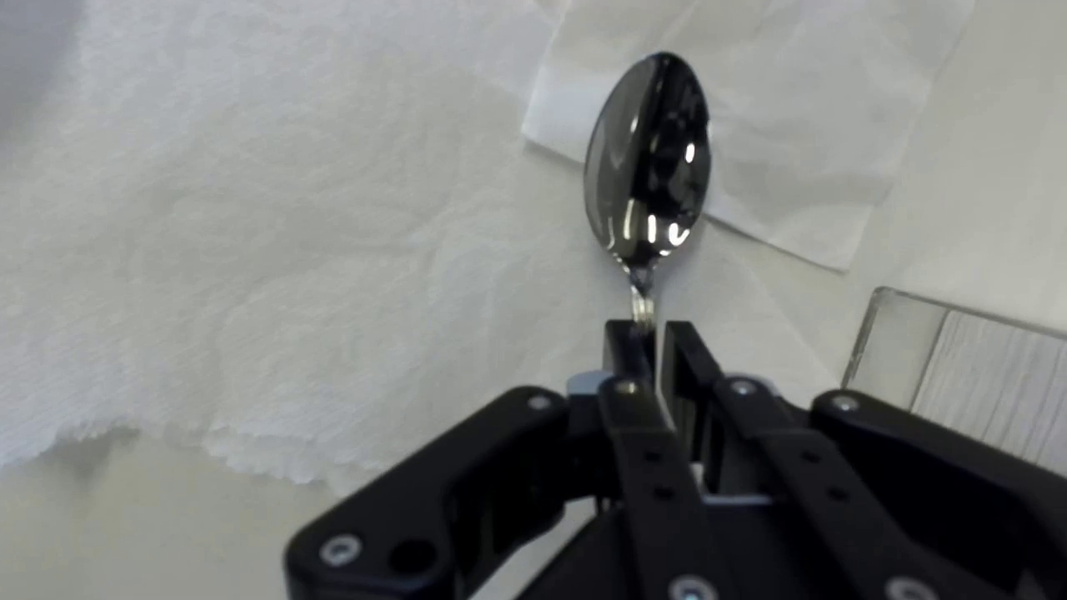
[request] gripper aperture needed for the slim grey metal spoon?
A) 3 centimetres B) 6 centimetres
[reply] A
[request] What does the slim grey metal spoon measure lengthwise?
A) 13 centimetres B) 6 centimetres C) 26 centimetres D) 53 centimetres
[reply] B
